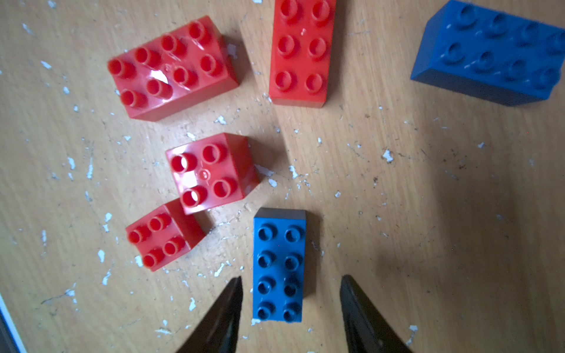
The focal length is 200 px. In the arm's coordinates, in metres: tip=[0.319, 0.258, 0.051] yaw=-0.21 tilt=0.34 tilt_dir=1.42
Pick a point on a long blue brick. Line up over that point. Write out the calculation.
Long blue brick: at (491, 55)
Going straight down, the gripper lands at: (288, 264)
Gap right in the image ≈ 0.099 m
Gap up in the image ≈ 0.104 m
Image right, in the arm's axes = (cos(yaw), sin(yaw)) = (cos(-0.21), sin(-0.21)) = (0.978, -0.208)
Image up, in the arm's axes = (-sin(yaw), cos(yaw)) = (0.208, 0.978)
Move = gap right · image right + gap up · image up = 0.099 · (0.978, -0.208) + 0.104 · (0.208, 0.978) = (0.118, 0.081) m
Target = tip + move = (0.319, 0.258) + (0.118, 0.081) = (0.437, 0.339) m
Distance to move = √(0.118² + 0.081²) = 0.143 m
Lined up already (within 0.02 m)? 0.143 ≥ 0.02, so no
